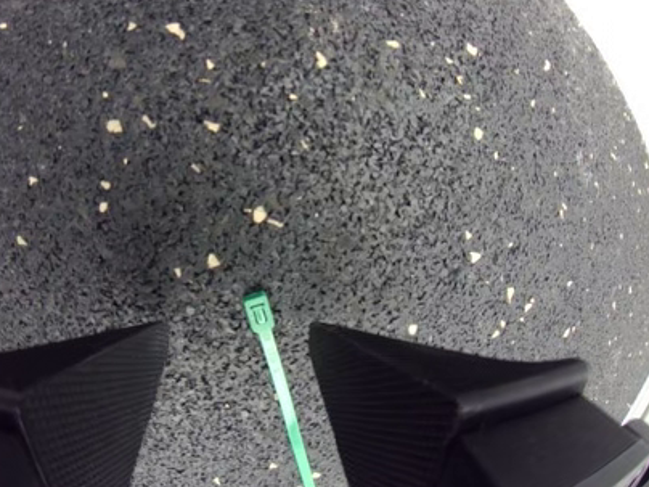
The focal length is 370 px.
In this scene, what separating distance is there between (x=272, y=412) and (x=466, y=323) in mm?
90

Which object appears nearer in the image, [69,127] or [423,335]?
[69,127]

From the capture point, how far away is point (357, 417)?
0.088 meters

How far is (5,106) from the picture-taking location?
8.6 centimetres

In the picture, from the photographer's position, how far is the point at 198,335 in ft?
0.395

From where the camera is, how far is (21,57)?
0.084 m

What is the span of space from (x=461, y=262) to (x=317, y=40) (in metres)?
0.101

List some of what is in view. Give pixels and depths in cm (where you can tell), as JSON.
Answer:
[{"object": "speckled black mat", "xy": [225, 124], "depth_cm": 11.0}, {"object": "straight green cable tie", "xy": [275, 372]}]

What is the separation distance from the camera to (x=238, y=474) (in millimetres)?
137

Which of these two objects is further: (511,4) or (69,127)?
(511,4)

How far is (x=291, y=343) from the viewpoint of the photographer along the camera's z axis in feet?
0.428

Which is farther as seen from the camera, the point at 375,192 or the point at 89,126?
the point at 375,192

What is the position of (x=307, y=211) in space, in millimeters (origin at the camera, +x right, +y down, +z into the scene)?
(-6, -11, 123)

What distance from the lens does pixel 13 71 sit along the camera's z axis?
0.084 metres

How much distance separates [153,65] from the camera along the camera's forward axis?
0.100 metres

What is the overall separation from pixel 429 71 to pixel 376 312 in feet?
0.309

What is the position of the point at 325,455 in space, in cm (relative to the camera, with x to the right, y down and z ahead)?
(0.5, 9.5, 14.6)

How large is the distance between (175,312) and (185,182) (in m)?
0.045
